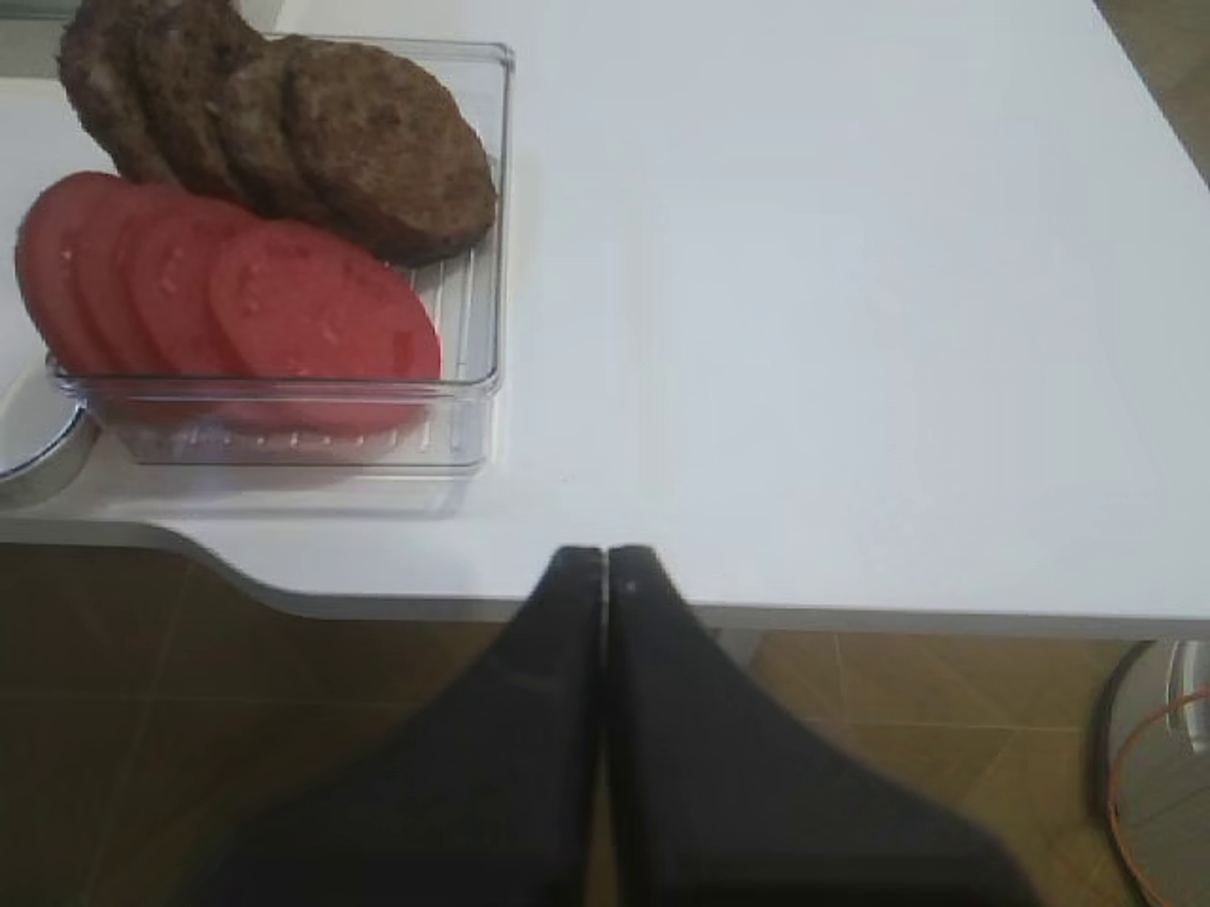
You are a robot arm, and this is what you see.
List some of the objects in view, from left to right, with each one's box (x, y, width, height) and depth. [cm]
1. white round lid: [0, 357, 79, 125]; 31.8 cm
2. red tomato slice: [15, 172, 114, 202]; 27.2 cm
3. clear plastic container: [51, 38, 461, 436]; 29.0 cm
4. brown burger patty: [59, 0, 117, 181]; 30.2 cm
5. red tomato slice: [76, 183, 111, 191]; 28.2 cm
6. red tomato slice: [127, 198, 130, 178]; 29.5 cm
7. brown burger patty: [136, 0, 129, 204]; 32.6 cm
8. red tomato slice: [210, 221, 231, 214]; 31.4 cm
9. brown burger patty: [217, 36, 121, 193]; 32.8 cm
10. brown burger patty: [284, 42, 213, 223]; 35.5 cm

